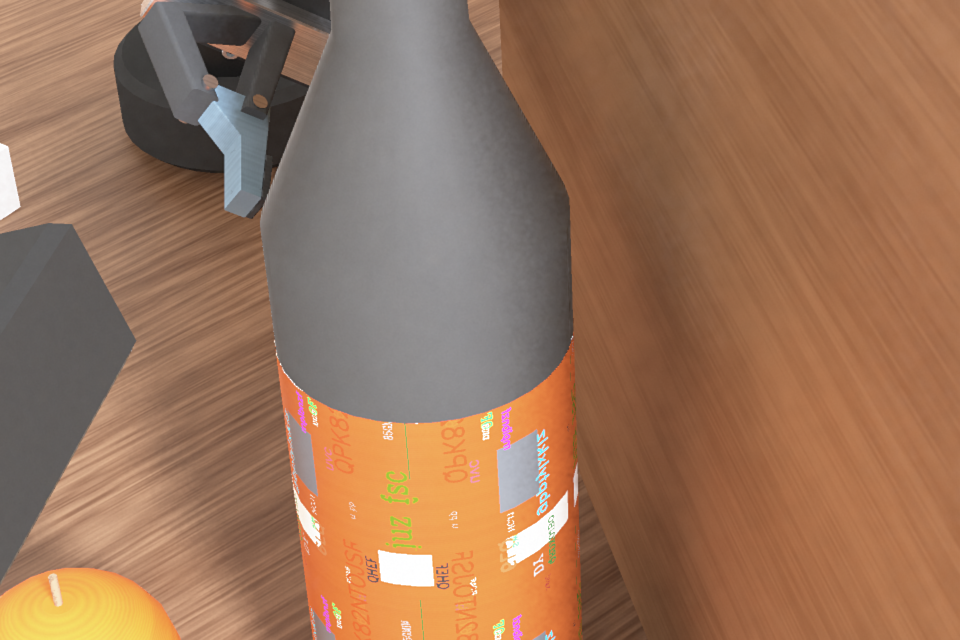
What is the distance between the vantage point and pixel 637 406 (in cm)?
64.1

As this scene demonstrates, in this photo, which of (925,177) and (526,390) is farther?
(526,390)

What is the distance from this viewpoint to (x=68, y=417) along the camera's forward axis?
1.002 feet

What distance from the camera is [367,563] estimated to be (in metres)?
0.569

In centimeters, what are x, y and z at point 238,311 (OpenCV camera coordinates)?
(-9.0, -0.3, 83.1)

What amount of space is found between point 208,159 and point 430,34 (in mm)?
411

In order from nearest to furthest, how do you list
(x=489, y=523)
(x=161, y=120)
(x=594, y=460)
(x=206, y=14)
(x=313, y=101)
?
(x=313, y=101) → (x=489, y=523) → (x=206, y=14) → (x=594, y=460) → (x=161, y=120)

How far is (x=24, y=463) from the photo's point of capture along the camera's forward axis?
29.4 cm

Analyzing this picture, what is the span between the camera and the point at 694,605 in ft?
2.012

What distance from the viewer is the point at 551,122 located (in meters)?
0.693

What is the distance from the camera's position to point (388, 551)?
0.564 meters

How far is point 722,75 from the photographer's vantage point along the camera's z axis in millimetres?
495

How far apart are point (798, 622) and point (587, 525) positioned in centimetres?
21.9

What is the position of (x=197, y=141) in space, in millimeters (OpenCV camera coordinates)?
(-113, -72, 895)

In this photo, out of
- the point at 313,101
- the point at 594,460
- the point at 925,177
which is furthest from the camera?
the point at 594,460

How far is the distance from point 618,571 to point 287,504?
11.5 centimetres

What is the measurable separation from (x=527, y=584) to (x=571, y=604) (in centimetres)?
2.9

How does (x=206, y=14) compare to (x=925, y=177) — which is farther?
(x=206, y=14)

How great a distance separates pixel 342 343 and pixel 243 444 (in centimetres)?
24.9

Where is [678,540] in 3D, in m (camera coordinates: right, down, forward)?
(0.055, 0.061, 0.619)

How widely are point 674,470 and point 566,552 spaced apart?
1.61 inches

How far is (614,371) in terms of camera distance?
0.664 meters
